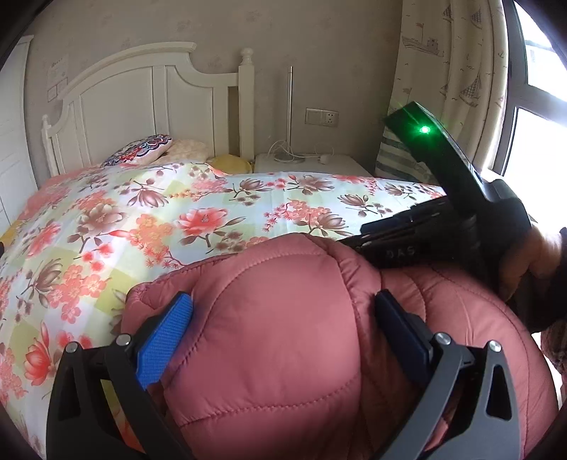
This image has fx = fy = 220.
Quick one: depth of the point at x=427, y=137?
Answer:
10.6 cm
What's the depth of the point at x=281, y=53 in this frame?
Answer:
78.4 cm
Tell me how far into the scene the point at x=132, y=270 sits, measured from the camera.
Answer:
20.8 cm
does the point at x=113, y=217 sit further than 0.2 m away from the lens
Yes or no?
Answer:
yes
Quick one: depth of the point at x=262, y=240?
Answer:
28.3 cm
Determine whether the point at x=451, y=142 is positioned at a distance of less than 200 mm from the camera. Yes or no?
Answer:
yes
